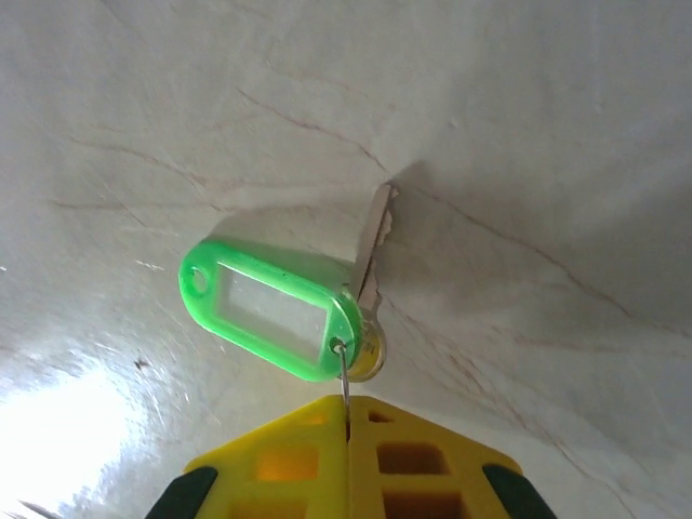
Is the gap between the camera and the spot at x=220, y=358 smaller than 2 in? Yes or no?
No.
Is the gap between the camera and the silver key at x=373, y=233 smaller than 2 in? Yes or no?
No.
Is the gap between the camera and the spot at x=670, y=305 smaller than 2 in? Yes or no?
No.
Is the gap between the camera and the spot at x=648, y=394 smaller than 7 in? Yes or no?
Yes.
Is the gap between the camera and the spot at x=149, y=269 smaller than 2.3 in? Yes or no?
No.
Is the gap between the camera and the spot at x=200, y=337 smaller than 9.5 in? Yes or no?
Yes.
